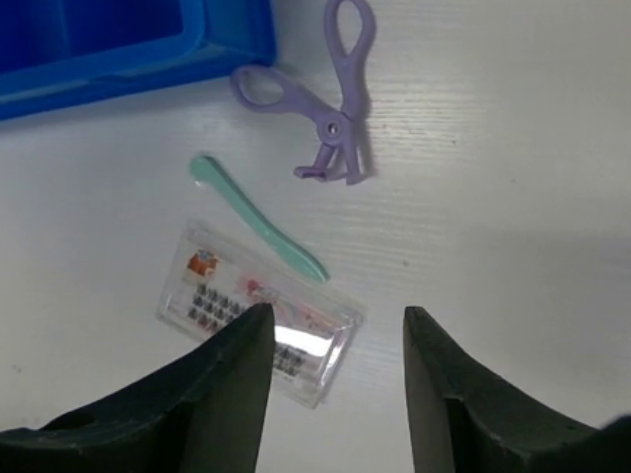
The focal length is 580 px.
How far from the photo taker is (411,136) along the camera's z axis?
29.8 cm

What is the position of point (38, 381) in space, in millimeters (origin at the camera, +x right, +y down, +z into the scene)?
(-201, 106, 429)

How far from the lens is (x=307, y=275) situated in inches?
13.12

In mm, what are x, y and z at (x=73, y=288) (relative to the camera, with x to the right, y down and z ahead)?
(-163, 35, 400)

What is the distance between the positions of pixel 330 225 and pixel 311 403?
0.364 feet

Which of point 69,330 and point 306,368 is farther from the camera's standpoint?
point 69,330

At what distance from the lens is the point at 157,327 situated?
1.246 ft

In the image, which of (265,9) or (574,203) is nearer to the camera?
(574,203)

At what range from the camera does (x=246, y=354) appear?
0.368 feet

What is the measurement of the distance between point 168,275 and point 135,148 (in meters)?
0.08

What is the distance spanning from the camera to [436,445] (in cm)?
8.0

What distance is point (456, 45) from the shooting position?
282mm

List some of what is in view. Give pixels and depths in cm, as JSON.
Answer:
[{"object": "blue tray", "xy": [70, 64], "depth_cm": 27.1}]

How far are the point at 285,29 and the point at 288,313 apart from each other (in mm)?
160

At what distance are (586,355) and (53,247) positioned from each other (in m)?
0.34

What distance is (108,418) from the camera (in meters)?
0.08

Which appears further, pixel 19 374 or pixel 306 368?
pixel 19 374

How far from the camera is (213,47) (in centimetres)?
26.6
